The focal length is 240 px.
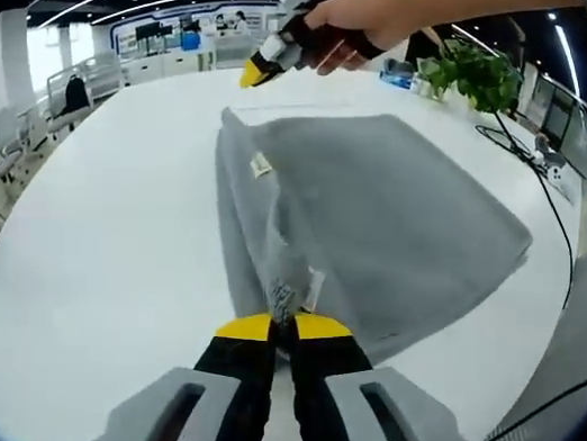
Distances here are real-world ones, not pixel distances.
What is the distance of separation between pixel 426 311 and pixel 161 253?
217 mm

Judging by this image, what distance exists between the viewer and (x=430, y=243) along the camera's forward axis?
204 millimetres

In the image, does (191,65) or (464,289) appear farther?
(191,65)

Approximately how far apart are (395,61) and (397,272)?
1052 mm

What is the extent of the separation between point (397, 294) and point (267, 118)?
0.35 metres

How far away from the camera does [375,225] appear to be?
8.58 inches

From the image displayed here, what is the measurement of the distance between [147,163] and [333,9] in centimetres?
29.0

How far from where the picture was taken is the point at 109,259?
163 mm

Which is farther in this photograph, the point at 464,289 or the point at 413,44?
the point at 413,44

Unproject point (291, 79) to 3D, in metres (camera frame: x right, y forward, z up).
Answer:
(-0.006, 0.683, 0.459)

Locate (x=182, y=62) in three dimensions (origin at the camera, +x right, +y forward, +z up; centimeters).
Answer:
(-115.9, 188.2, 161.8)

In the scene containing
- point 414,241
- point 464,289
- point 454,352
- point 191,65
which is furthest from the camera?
point 191,65

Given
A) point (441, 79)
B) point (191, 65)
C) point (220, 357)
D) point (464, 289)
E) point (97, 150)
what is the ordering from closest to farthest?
point (220, 357) < point (464, 289) < point (97, 150) < point (441, 79) < point (191, 65)

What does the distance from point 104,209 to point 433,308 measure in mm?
332

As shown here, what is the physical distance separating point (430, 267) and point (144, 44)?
6263 millimetres

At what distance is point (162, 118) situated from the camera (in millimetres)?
396

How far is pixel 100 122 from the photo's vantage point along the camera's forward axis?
1.354 ft

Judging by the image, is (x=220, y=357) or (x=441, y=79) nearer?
(x=220, y=357)

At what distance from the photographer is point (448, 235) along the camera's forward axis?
213mm

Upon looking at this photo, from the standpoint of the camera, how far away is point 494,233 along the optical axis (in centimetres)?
21.8

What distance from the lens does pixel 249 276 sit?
17.1 cm

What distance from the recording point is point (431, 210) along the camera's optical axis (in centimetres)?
24.0

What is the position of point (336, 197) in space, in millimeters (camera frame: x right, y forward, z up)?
(45, 245, 24)
